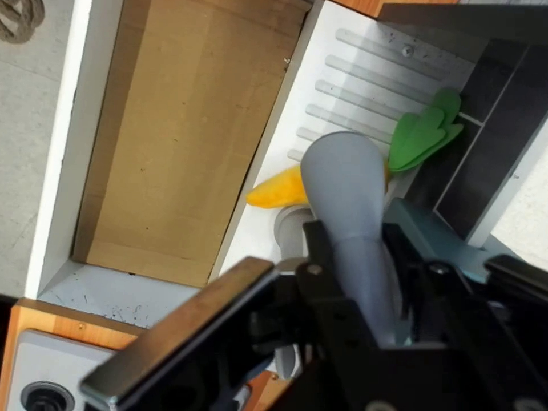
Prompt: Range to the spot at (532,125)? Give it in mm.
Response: 224 millimetres

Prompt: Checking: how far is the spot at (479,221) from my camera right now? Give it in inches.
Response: 9.6 inches

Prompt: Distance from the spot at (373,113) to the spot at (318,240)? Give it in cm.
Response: 19.2 centimetres

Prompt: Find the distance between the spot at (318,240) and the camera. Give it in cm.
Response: 15.0 centimetres

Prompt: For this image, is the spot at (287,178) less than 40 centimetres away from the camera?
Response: yes

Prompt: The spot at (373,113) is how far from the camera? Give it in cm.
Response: 31.3 centimetres

